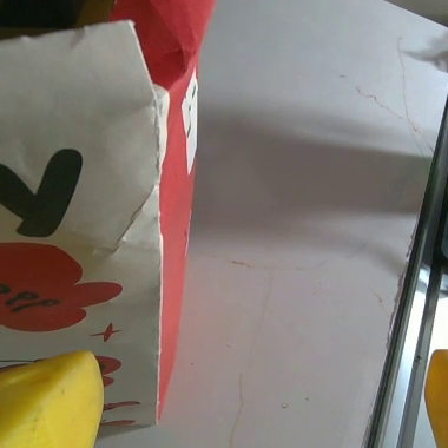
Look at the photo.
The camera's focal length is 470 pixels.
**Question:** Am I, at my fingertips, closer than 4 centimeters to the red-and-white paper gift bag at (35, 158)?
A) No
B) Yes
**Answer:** A)

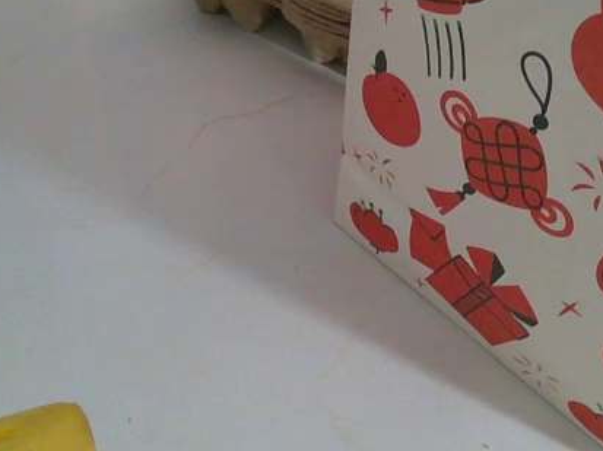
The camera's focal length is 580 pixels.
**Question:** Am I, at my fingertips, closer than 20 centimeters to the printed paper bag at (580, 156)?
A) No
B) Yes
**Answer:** B)

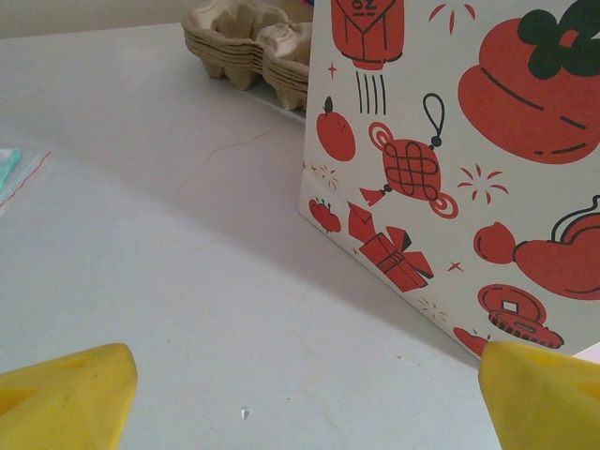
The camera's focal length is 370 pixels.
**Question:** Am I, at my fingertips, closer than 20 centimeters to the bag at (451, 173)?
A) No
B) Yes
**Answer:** B)

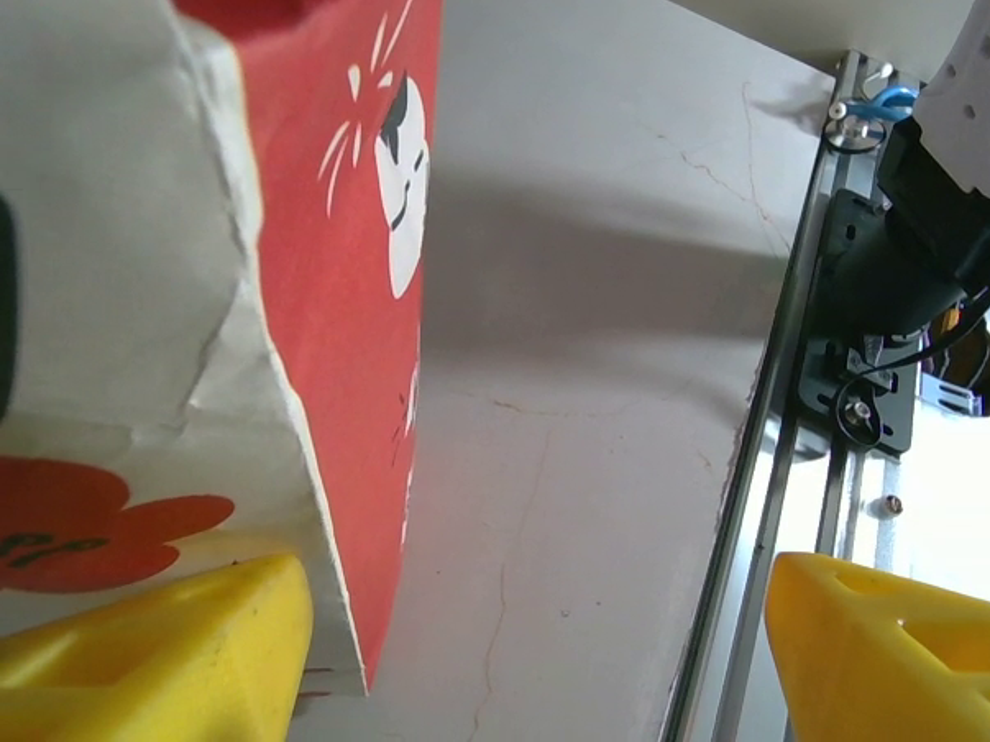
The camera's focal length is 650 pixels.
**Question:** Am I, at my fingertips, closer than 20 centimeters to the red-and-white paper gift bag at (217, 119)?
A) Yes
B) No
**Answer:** A)

